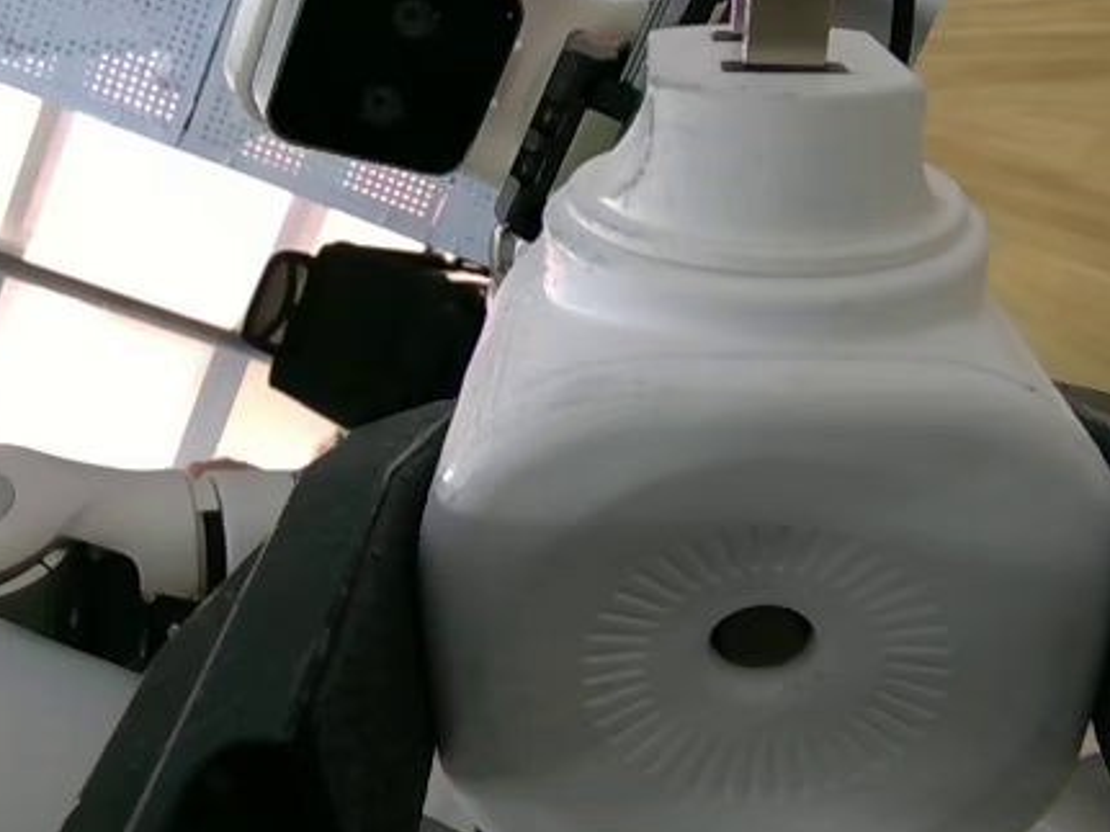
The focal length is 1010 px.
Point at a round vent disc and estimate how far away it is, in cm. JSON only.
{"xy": [758, 640], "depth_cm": 8.1}
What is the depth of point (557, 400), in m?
0.07
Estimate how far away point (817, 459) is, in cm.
7.1
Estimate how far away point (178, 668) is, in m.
0.06
